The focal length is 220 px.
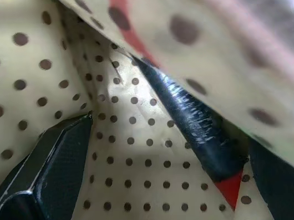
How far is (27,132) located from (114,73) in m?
0.045

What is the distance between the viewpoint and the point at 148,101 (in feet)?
0.343

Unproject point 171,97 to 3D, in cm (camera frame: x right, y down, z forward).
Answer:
(1.0, -0.5, 8.6)

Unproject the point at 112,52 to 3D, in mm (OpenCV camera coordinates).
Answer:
(-16, -27, 102)

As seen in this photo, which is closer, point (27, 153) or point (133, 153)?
point (27, 153)

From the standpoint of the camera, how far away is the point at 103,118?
0.104 m

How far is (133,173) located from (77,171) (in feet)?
0.105

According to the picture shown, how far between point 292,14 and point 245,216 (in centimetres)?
7.2

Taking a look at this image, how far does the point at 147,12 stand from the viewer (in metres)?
0.053

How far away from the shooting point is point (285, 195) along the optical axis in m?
0.065

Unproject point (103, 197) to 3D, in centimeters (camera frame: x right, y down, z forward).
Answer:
(-1.9, 3.8, 9.6)

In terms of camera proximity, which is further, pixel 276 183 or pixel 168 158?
pixel 168 158

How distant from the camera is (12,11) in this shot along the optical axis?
2.34 inches

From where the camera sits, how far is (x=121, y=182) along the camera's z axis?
0.099 m

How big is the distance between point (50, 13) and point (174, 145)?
74 mm

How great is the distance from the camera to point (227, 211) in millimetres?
96

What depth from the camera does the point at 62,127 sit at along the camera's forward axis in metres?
0.076

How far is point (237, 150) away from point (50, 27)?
0.271ft

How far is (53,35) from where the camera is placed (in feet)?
0.232

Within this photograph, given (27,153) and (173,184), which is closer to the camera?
(27,153)
